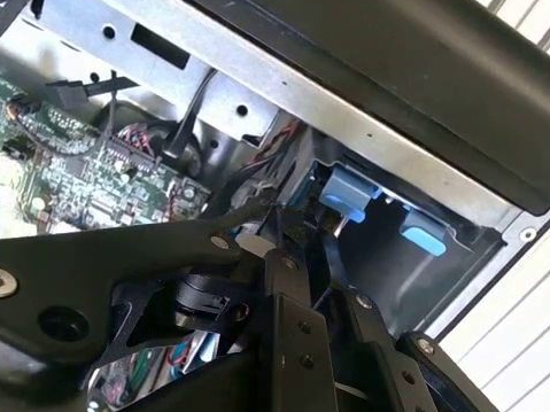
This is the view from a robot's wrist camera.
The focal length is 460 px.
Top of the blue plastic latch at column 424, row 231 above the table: 15.7 cm
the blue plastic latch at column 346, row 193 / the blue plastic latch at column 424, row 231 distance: 3.0 cm
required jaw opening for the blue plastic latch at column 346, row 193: 1.5 cm
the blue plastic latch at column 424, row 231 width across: 1.1 cm
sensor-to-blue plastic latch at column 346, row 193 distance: 14.8 cm
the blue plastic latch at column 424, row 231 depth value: 15.3 cm
